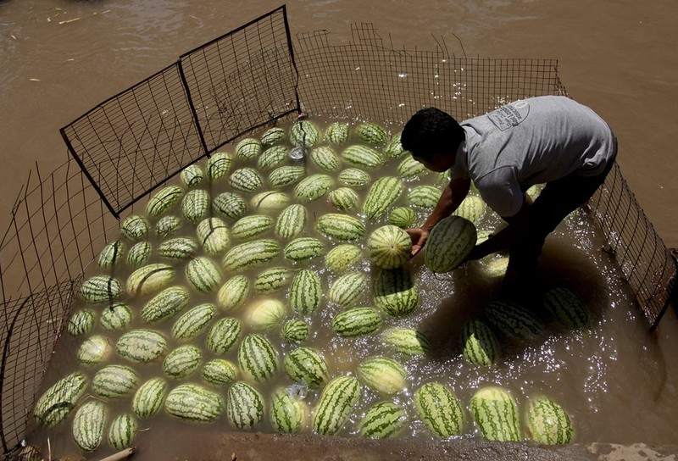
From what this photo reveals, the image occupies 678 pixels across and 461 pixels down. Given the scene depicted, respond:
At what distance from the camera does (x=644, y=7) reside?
264 inches

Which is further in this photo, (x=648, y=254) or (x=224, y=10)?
(x=224, y=10)

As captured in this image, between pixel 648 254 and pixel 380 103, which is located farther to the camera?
pixel 380 103

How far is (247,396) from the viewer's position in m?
3.40

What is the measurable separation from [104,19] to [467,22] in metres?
5.49

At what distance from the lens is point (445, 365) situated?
3506 millimetres

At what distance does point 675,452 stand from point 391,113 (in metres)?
4.22

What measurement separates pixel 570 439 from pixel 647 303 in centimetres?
129

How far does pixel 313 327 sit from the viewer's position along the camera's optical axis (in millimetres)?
3824

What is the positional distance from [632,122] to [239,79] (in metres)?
4.52

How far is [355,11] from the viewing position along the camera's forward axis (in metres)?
7.21

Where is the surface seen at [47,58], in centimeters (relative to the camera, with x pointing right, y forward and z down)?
(-419, 729, -248)

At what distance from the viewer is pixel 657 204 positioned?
462 cm

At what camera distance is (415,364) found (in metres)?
3.52

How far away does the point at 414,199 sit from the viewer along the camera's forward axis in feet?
14.9

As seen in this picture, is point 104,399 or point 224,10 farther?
point 224,10

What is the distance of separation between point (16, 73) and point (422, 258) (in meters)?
6.46

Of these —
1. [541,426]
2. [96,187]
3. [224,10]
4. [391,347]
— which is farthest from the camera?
[224,10]

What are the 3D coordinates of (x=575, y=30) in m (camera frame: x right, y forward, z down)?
(3.02, 6.50, -2.57)

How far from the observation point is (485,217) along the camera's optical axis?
4402 mm

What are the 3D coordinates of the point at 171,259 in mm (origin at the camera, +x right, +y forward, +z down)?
(-1466, 4441, 256)

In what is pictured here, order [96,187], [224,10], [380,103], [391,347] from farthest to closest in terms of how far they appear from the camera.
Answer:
[224,10] > [380,103] > [96,187] > [391,347]

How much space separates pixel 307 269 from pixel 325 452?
1666mm
